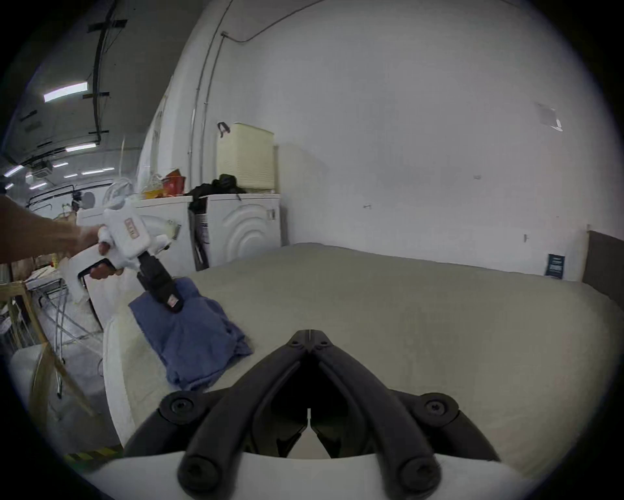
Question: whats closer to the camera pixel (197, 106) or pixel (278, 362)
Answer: pixel (278, 362)

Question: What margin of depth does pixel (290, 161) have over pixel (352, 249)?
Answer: approximately 0.18 m

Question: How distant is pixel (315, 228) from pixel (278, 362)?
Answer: approximately 1.23 m

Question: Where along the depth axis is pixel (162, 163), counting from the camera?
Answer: approximately 1.30 m

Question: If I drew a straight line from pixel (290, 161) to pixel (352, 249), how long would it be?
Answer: approximately 0.80 m

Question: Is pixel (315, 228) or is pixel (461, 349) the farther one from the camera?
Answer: pixel (315, 228)

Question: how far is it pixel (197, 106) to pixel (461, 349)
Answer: approximately 2.39 m

